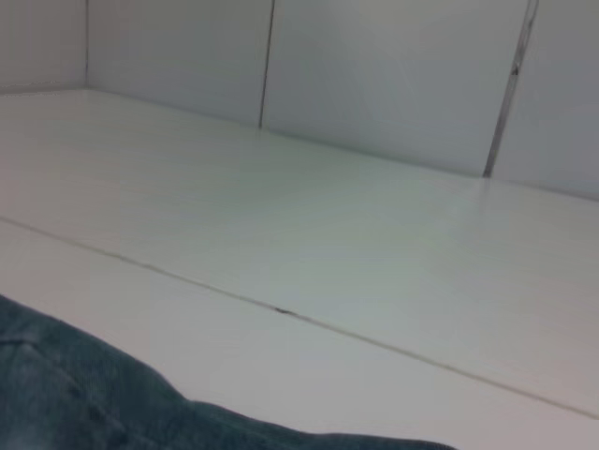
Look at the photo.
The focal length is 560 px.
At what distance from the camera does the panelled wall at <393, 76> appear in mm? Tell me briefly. The estimated depth of the panelled wall at <393, 76> from the camera is 853 millimetres.
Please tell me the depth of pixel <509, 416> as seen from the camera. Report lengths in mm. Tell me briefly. The distance between the lens and pixel <509, 416> is 306 millimetres.
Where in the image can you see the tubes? This photo doesn't show any tubes.
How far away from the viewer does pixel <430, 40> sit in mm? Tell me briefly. The range from the camera to pixel <430, 40> is 821 millimetres.
